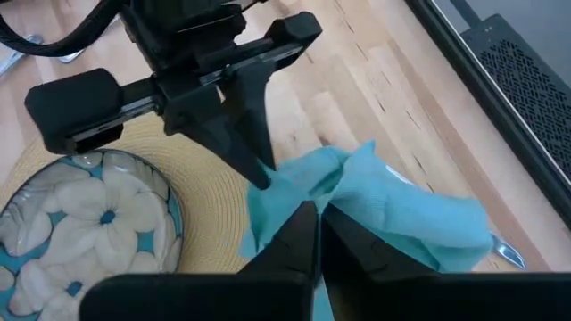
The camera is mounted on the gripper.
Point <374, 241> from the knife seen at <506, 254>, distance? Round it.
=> I'd say 0.38 m.
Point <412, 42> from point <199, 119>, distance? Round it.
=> I'd say 0.38 m.
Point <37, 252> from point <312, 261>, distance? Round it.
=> I'd say 0.40 m.
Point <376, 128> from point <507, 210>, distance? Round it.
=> I'd say 0.19 m.
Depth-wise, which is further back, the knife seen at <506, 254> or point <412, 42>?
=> I think point <412, 42>.
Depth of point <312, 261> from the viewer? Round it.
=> Maybe 0.06 m.
